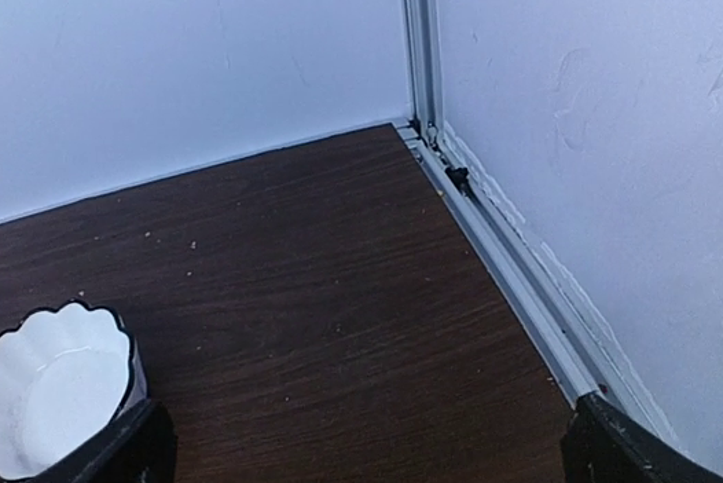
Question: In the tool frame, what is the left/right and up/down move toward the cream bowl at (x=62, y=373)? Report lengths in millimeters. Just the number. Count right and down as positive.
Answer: (-212, 141)

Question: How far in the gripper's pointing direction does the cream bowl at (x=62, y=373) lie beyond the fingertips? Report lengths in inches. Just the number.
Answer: 5

